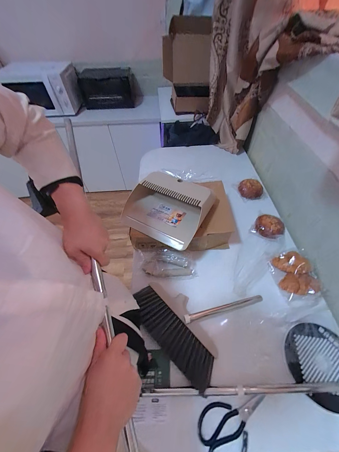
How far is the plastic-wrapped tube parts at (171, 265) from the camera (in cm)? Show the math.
Edge pixels: (141, 265), (193, 263)
Physical size ≈ 17.9 cm
Size in pixels = √((193 − 141)² + (265 − 263)²) = 52 px
Focal length ≈ 180 px
Depth = focal length × physical size ÷ size in pixels = 180 × 17.9 ÷ 52 = 62.0 cm
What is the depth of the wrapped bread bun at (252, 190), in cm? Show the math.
Edge pixels: (237, 189), (263, 189)
Physical size ≈ 11.4 cm
Size in pixels = 263 − 237 = 26 px
Depth = focal length × physical size ÷ size in pixels = 180 × 11.4 ÷ 26 = 78.9 cm
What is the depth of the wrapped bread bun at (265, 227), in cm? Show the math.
Edge pixels: (250, 228), (284, 228)
Physical size ≈ 12.8 cm
Size in pixels = 284 − 250 = 34 px
Depth = focal length × physical size ÷ size in pixels = 180 × 12.8 ÷ 34 = 67.8 cm
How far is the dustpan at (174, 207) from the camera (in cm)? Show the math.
Edge pixels: (132, 191), (201, 224)
Physical size ≈ 26.1 cm
Size in pixels = √((201 − 132)² + (224 − 191)²) = 76 px
Depth = focal length × physical size ÷ size in pixels = 180 × 26.1 ÷ 76 = 61.8 cm
